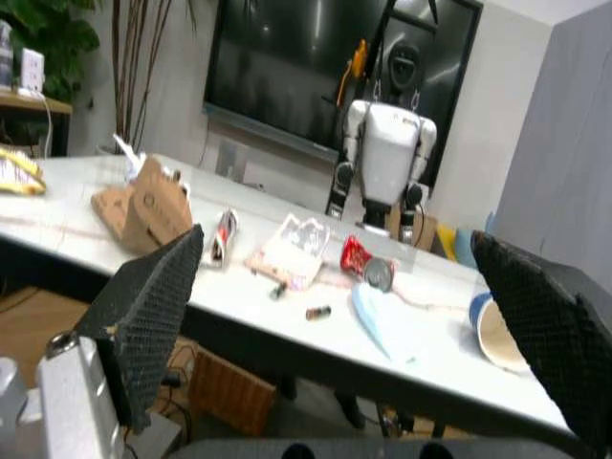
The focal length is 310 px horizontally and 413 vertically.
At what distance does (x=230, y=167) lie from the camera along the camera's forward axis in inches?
85.43

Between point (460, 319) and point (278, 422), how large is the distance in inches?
34.84

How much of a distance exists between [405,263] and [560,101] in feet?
4.273

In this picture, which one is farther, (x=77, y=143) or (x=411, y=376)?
(x=77, y=143)

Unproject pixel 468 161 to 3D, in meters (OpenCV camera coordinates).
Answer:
(1.389, -0.447, 2.641)

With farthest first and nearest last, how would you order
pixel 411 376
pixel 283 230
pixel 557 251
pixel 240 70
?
1. pixel 240 70
2. pixel 557 251
3. pixel 283 230
4. pixel 411 376

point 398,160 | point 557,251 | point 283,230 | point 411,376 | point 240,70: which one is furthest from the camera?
point 240,70

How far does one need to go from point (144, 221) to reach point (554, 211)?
5.680 feet

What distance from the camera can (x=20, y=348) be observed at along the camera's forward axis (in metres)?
1.273

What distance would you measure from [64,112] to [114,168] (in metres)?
1.239

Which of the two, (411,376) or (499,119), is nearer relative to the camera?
(411,376)

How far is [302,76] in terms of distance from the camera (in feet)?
8.138

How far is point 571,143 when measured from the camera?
1.416 meters

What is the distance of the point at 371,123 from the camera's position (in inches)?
46.93

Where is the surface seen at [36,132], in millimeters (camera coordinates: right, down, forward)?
(-1851, -507, 2101)

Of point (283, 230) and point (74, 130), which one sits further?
point (74, 130)

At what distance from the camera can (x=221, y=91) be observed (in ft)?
8.207

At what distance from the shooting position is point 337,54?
2457mm

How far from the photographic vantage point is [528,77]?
100.17 inches

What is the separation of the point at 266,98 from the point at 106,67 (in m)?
1.368

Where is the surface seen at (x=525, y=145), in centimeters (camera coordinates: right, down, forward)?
(122.8, -35.6, 172.2)

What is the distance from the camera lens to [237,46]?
8.034 ft

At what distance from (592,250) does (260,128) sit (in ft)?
6.892
